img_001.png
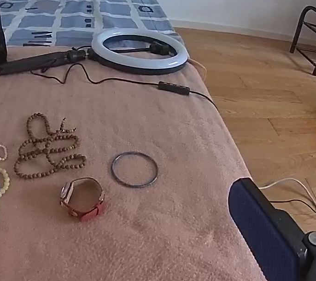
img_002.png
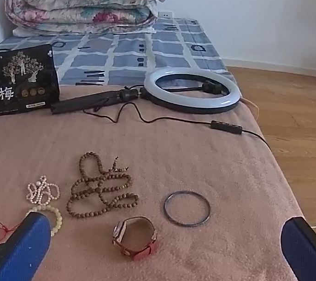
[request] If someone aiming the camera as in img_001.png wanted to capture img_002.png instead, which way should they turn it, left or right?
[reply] left
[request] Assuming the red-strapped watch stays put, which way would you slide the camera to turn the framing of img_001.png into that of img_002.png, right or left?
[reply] left
